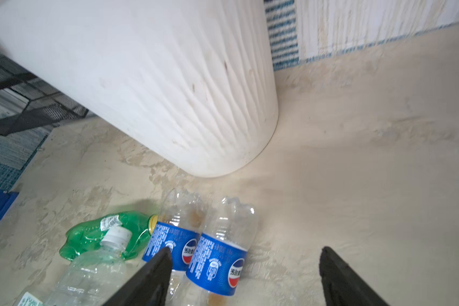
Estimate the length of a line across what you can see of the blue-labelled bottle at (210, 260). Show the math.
Real size ≈ 5.2 cm
Opposite edges: (194, 254), (240, 273)
Size in the image = sqrt((240 - 194)^2 + (273 - 254)^2) = 50 px
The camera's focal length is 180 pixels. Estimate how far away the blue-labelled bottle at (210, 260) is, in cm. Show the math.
Depth = focal length * real size / size in the image = 180 * 5.2 / 50 = 18.7 cm
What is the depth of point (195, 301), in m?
0.193
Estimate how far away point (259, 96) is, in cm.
21.1
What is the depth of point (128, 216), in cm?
26.9
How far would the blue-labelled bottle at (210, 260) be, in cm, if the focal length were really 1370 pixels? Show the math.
Depth = focal length * real size / size in the image = 1370 * 5.2 / 50 = 142.5 cm
